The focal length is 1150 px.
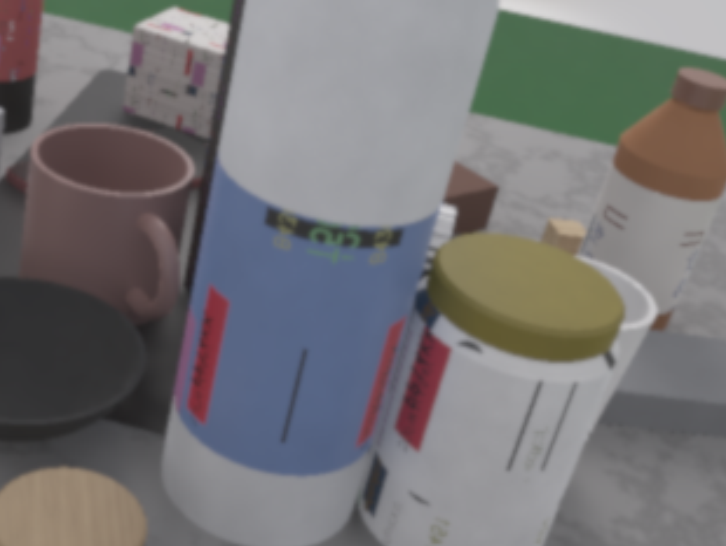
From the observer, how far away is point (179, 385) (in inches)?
18.87

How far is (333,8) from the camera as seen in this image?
1.224 ft

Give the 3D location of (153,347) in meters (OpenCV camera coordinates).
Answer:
(-0.108, 0.039, 0.588)

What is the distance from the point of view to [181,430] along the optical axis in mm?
477

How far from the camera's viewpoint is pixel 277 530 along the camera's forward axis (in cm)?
47.7

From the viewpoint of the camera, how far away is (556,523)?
1.789 feet

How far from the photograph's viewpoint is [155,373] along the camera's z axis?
0.569 m

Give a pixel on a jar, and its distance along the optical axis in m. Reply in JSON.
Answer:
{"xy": [488, 406], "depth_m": 0.445}

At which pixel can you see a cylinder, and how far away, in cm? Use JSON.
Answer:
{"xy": [64, 544], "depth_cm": 42.2}

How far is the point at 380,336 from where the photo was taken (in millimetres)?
445

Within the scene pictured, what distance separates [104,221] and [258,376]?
0.163m

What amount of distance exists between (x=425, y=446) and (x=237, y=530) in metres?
0.086

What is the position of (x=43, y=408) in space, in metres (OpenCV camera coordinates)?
(-0.146, 0.063, 0.518)

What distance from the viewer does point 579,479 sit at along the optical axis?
580mm
